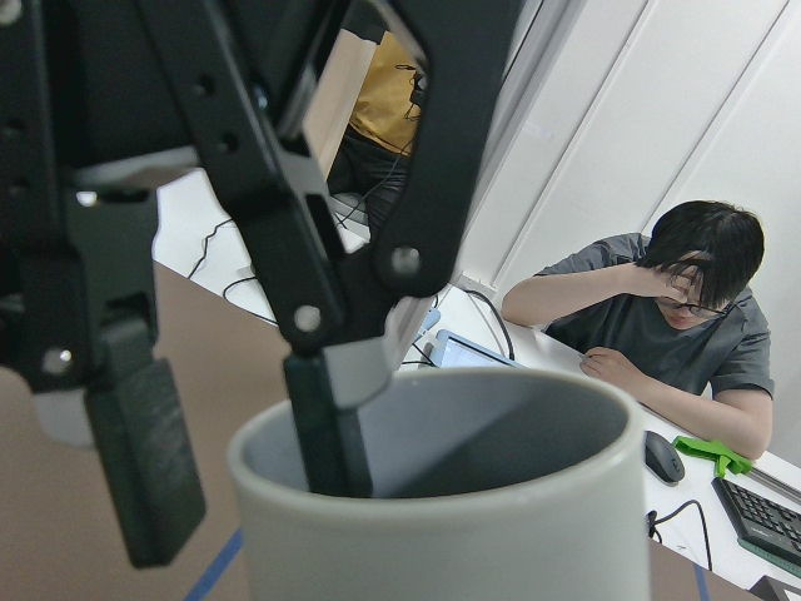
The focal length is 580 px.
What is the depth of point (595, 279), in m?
1.14
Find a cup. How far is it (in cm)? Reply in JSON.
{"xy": [507, 470], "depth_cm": 14.9}
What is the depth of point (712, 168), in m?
2.22
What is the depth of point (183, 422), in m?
0.15
